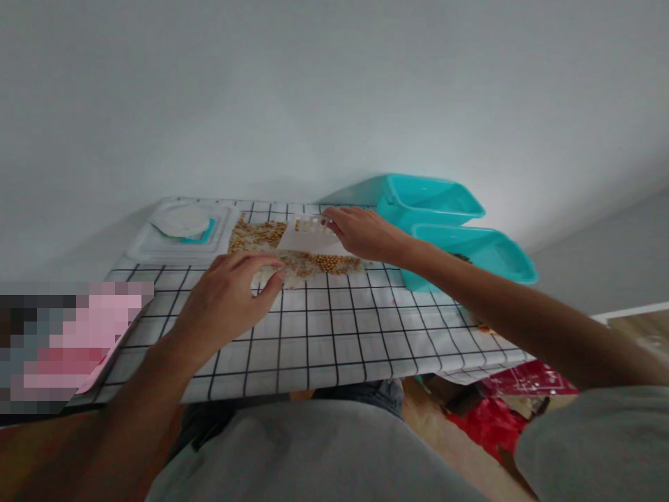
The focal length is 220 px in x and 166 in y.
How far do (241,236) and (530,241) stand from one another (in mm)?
944

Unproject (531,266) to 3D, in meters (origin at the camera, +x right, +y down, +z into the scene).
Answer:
(0.313, 0.033, 0.348)

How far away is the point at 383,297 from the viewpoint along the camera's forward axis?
0.377 m

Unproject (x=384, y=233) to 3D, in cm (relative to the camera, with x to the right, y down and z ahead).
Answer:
(5.8, -2.7, 25.8)

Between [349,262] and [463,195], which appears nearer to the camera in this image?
[349,262]

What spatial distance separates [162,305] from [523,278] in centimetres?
55.0

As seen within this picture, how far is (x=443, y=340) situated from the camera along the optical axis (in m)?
0.340

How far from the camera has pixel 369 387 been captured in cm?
44.1

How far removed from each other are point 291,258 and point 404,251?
208 mm

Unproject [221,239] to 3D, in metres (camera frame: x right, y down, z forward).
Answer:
(-0.202, -0.027, 0.397)

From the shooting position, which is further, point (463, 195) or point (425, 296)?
point (463, 195)

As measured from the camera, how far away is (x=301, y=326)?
323 mm

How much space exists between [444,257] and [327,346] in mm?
224

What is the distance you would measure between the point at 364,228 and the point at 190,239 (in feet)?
1.031

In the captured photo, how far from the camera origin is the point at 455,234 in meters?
0.442

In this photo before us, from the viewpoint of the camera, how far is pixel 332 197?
51.9 centimetres

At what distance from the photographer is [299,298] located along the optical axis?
35.5cm

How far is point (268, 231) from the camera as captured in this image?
416mm

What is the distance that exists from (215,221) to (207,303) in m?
0.289

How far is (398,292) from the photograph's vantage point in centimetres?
38.9
